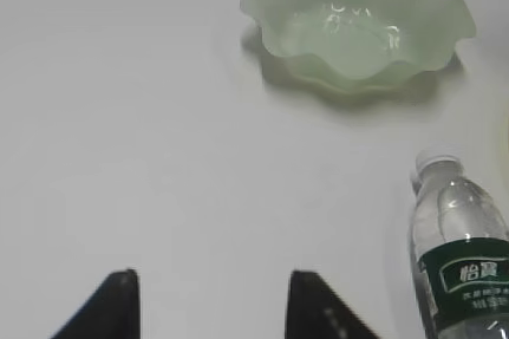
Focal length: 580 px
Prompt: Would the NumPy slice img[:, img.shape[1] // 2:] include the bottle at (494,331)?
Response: yes

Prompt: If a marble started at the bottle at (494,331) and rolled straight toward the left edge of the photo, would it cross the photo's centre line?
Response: yes

